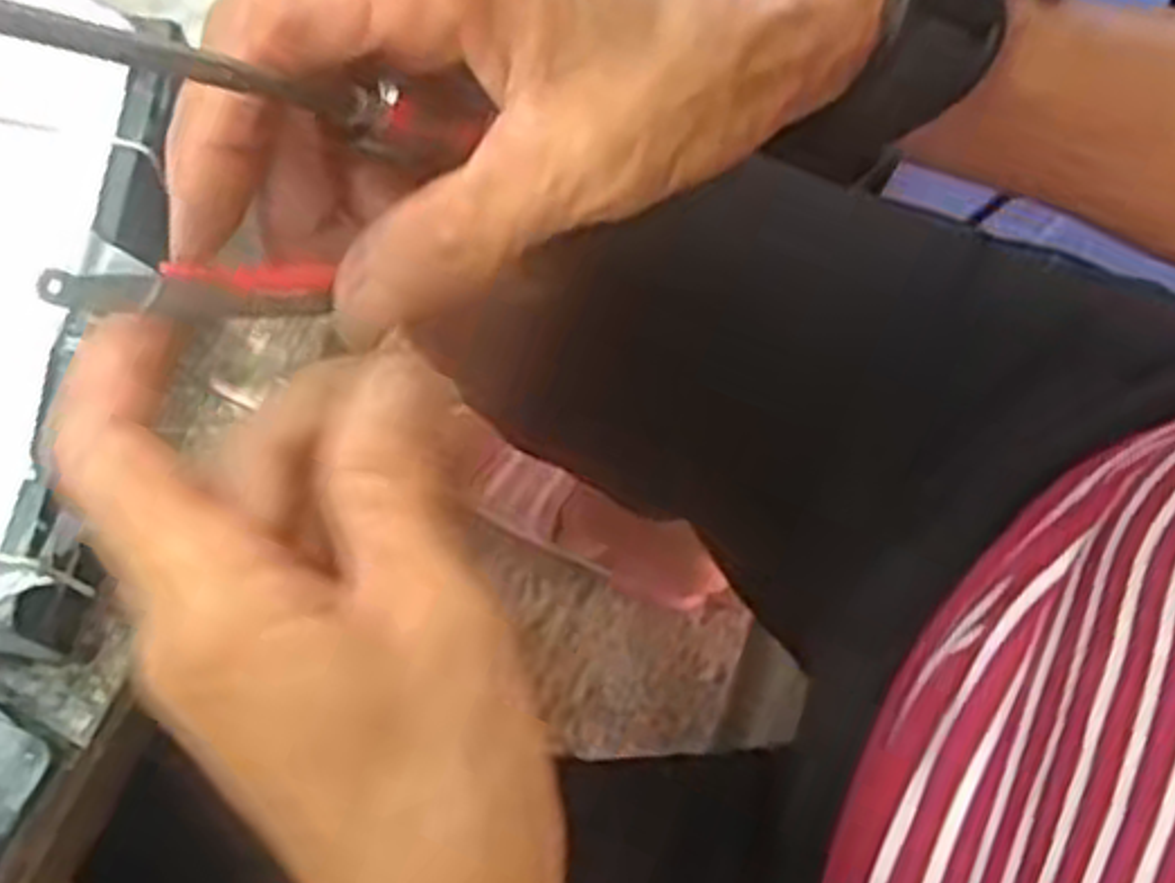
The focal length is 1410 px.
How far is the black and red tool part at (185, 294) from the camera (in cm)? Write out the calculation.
Edge pixels: (37, 292), (332, 301)
Physical span ≈ 5.3 cm
Apparent span = √((332 − 37)² + (301 − 292)²) = 295 px
Distance from the camera = focal length × physical span / apparent span = 1410 × 5.3 / 295 = 25.3 cm
